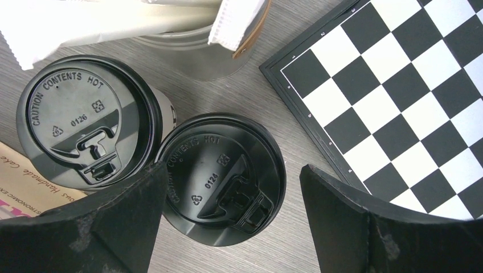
distance from fingertips to the checkerboard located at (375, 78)? [cm] Roughly is fine.
Answer:
19
Report the depth value at the black lid located at (220, 153). [cm] Roughly is fine.
Answer:
16
